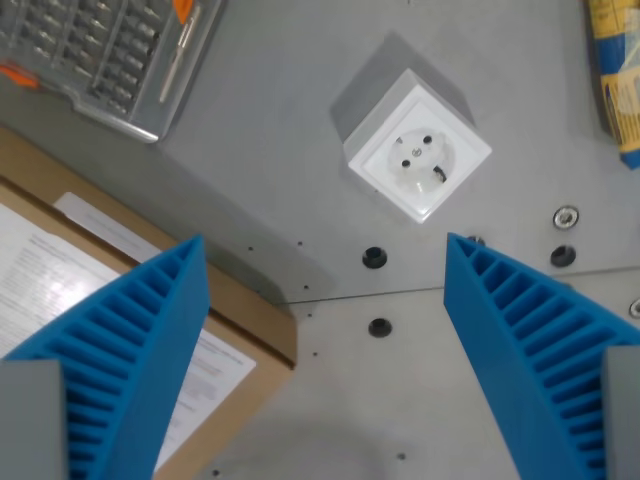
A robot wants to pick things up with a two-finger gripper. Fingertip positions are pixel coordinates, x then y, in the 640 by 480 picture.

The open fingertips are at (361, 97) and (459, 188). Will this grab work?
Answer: Yes

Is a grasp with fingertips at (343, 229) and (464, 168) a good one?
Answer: No

